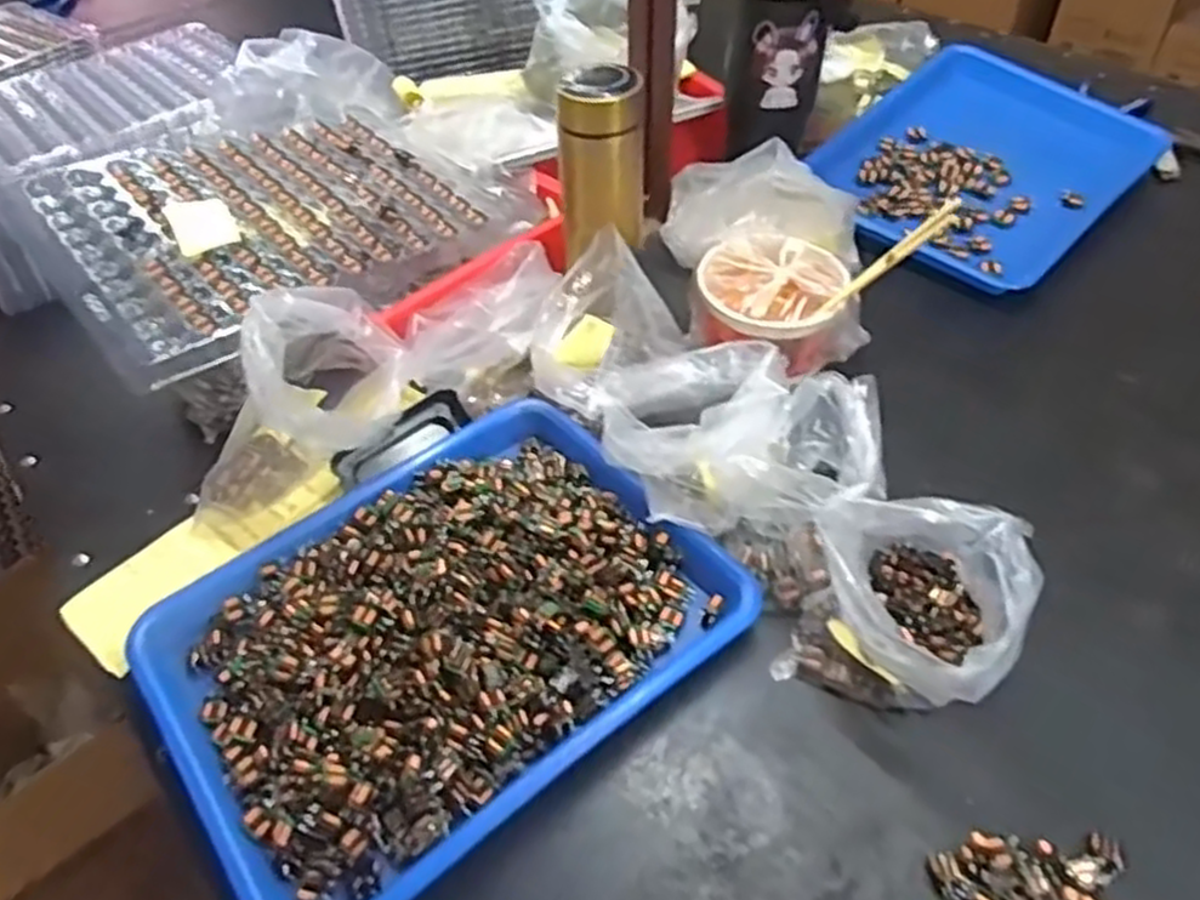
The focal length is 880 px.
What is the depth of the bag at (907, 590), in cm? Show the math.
Opposite edges: (803, 603), (1037, 603)
Physical span: about 13.8 cm
Span in pixels = 1037 - 803 = 234 px
Depth = focal length * physical span / span in pixels = 880 * 13.8 / 234 = 51.9 cm
